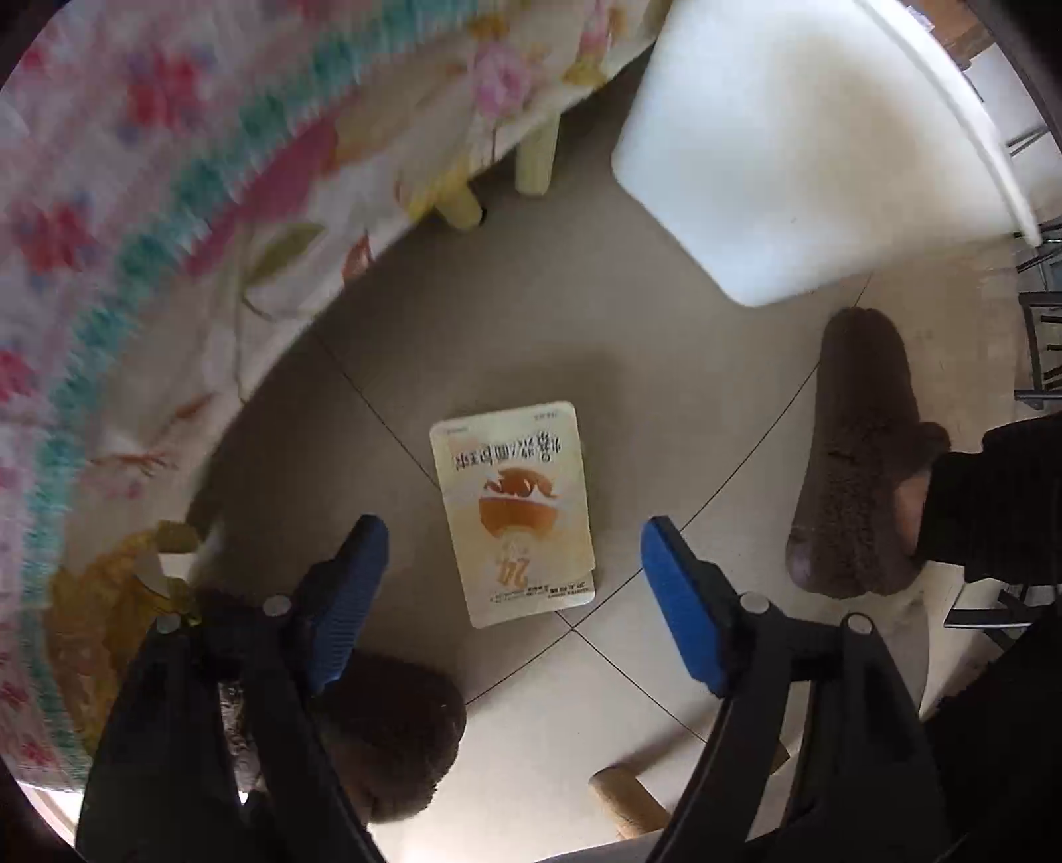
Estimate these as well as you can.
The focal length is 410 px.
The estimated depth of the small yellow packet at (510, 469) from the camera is 9.8 inches.
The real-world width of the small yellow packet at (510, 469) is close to 3.4 inches.
